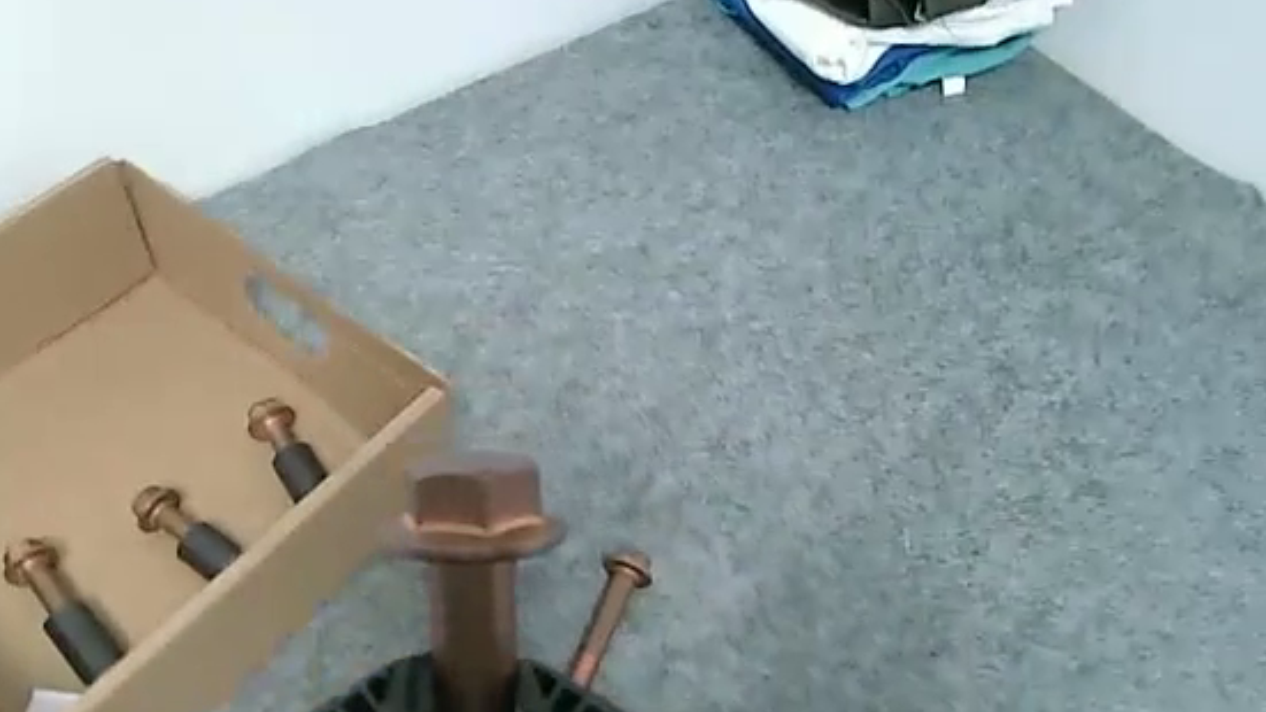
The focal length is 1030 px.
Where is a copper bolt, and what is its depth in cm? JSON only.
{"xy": [31, 563], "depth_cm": 39.3}
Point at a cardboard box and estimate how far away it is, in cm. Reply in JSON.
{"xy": [81, 361], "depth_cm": 46.1}
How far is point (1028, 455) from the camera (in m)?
0.478
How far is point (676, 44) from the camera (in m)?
0.616
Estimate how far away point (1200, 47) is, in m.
0.563
